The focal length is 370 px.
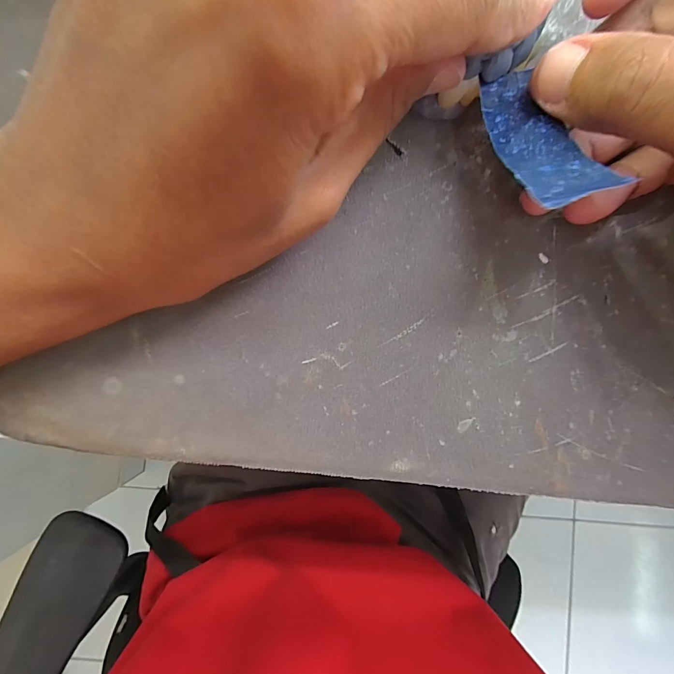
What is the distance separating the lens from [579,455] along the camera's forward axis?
131mm

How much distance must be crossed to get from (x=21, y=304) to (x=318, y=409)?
8.6 centimetres

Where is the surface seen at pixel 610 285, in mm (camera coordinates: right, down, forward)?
(97, -18, 132)

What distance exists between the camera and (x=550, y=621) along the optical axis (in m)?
0.873

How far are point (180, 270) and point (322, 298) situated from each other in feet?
0.168

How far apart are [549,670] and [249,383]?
3.862ft

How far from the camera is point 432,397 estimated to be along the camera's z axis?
0.131 meters

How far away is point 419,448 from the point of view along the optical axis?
13.0cm

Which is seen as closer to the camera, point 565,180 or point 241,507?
point 565,180

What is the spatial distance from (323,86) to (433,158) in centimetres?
8.1

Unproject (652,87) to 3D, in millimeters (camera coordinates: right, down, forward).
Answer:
(71, -56, 84)

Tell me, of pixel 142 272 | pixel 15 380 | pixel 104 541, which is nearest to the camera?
pixel 142 272

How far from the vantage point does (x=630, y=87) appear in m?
0.086

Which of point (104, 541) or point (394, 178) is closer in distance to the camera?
point (394, 178)

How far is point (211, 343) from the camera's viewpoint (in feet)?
0.423

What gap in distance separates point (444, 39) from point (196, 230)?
0.213 feet

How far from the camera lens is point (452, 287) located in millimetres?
132

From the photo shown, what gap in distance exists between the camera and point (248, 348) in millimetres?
129

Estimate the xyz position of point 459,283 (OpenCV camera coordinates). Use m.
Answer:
(0.043, -0.019, 0.132)

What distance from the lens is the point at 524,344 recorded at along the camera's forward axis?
13.1cm

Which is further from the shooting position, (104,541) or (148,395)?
(104,541)

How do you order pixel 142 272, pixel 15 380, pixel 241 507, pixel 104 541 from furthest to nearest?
pixel 241 507 > pixel 104 541 > pixel 15 380 > pixel 142 272

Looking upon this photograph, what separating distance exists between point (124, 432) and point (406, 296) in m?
0.107
